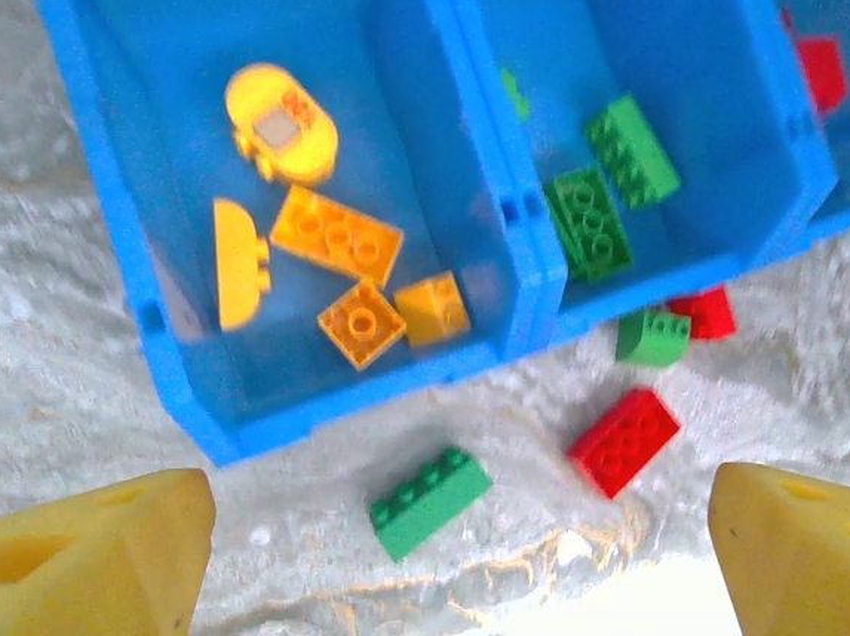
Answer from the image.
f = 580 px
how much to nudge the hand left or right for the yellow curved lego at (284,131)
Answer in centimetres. left by 8.9
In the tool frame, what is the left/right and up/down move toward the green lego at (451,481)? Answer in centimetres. left by 0.3, down by 15.3
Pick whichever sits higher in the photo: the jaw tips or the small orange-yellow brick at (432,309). the small orange-yellow brick at (432,309)
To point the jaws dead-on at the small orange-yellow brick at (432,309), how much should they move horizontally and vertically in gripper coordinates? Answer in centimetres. left by 1.3, down by 7.5
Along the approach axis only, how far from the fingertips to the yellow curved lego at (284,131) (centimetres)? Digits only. 23.1
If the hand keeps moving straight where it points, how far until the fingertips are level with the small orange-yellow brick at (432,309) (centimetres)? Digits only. 20.5
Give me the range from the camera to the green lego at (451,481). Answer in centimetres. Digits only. 30.3
